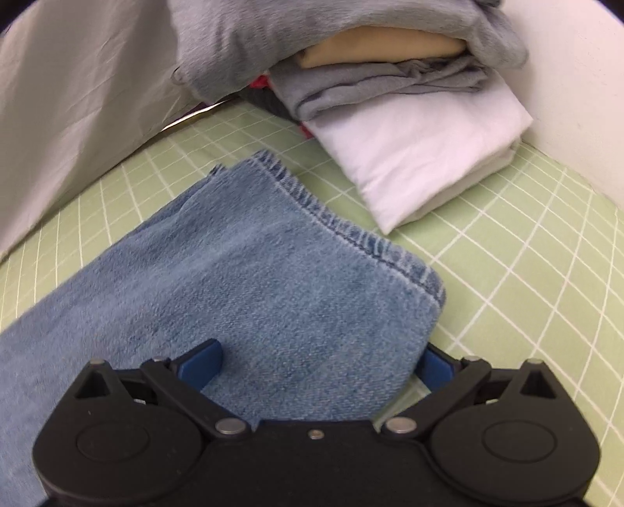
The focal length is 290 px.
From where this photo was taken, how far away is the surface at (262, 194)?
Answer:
0.212m
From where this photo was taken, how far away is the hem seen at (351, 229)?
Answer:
0.176m
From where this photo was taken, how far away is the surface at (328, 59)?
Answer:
0.166m
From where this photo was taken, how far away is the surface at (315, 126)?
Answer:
0.206m
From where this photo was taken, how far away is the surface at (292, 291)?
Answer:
0.153m
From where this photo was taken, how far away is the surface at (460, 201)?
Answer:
0.221m
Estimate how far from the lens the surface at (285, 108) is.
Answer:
0.307m
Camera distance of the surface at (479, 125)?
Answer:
0.204m
